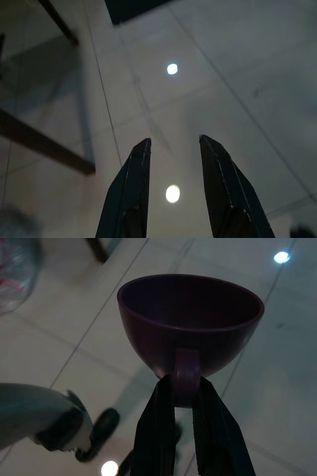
1. Okay, how far behind the surface at x=212, y=426 does the dark maroon cup seen at x=190, y=322 sit, in cm?
9.6
2. Which is the more faraway one, the surface at x=90, y=461 or the surface at x=13, y=305?
surface at x=13, y=305
3. Which is the more distant of the surface at x=237, y=269 and the surface at x=197, y=350?
surface at x=237, y=269
4. Find the depth of the surface at x=250, y=248. I need it in cm.
80.6
5. What's the depth of the surface at x=212, y=261 in this frame, in cm?
80.7
